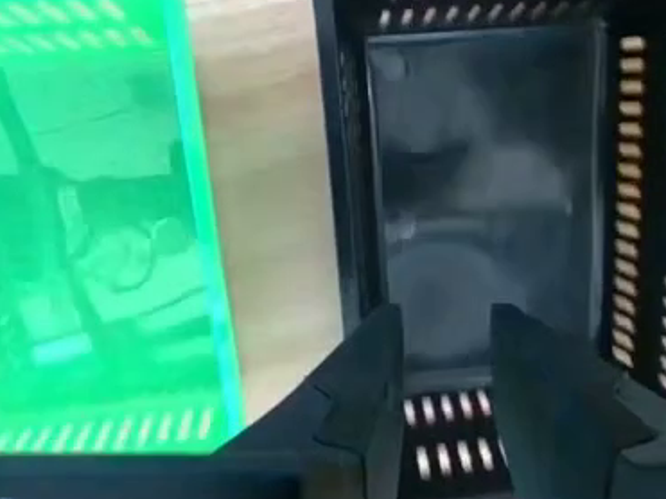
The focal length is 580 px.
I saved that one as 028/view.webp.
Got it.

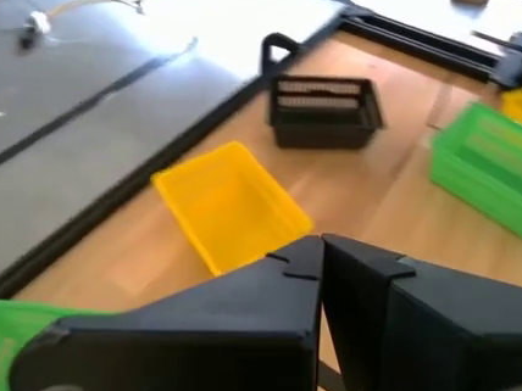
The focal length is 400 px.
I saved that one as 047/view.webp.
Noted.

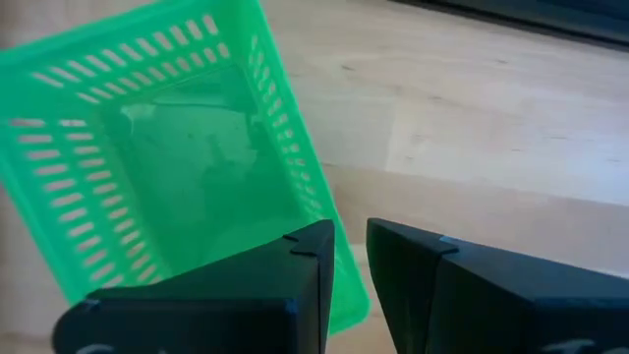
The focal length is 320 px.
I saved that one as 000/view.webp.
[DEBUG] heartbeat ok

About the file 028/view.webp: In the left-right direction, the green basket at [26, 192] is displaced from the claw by 13.8 cm to the left.
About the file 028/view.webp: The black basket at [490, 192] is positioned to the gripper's right.
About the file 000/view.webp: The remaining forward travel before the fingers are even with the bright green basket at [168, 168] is 5.9 cm.
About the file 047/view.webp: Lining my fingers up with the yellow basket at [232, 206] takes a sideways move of 6.9 cm to the left.
